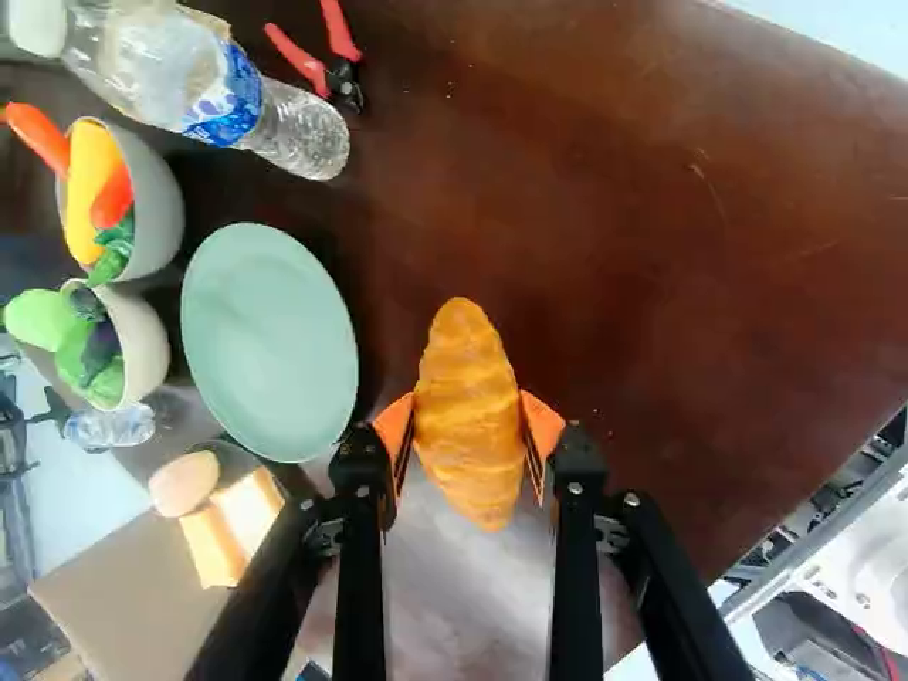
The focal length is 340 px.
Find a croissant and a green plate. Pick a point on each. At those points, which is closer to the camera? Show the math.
Croissant: pixel (466, 412), depth: about 16.7 cm
Green plate: pixel (268, 342), depth: about 36.2 cm
Depths: 16.7 < 36.2
Closer to the camera: croissant
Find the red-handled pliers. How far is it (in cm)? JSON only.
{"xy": [344, 82], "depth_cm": 26.9}
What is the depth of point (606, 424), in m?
0.256
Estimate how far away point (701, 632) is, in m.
0.081
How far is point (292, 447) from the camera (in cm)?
37.1
